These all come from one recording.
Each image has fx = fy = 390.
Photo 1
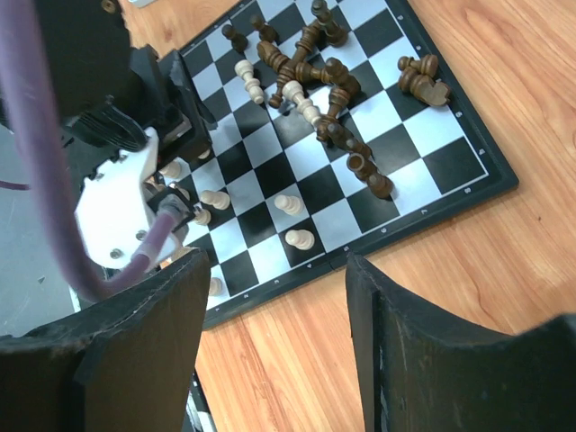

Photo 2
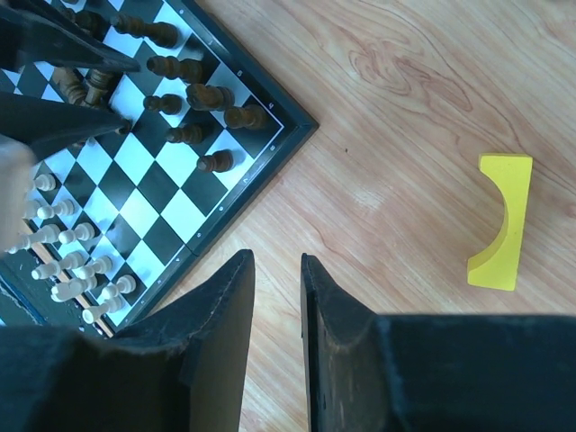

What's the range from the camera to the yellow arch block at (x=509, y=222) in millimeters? 208 millimeters
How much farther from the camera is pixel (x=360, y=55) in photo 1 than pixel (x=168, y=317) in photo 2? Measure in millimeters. 229 millimeters
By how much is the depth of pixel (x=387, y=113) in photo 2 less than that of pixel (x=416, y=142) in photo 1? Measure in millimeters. 37 millimeters
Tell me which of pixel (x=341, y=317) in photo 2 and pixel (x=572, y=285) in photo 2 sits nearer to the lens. pixel (x=341, y=317) in photo 2
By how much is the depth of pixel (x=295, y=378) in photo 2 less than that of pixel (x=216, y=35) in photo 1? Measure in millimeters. 69 millimeters
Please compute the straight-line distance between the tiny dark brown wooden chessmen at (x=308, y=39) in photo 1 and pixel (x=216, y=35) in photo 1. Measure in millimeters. 115 millimeters
